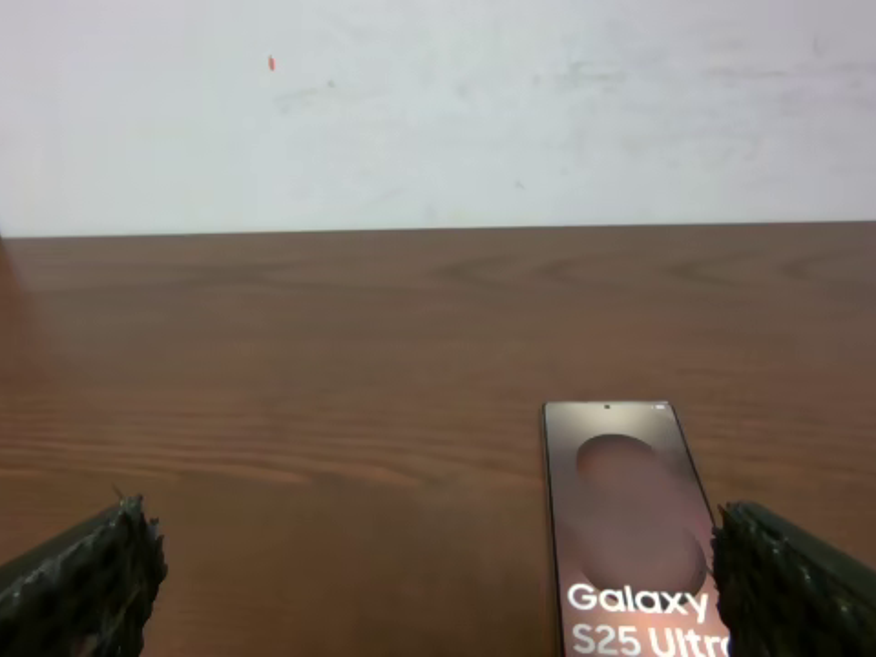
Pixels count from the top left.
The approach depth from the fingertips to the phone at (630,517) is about 14.3 centimeters.
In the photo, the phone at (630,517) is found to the right of the gripper.
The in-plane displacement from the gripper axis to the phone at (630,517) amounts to 10.0 centimeters to the right and 13.2 centimeters down.
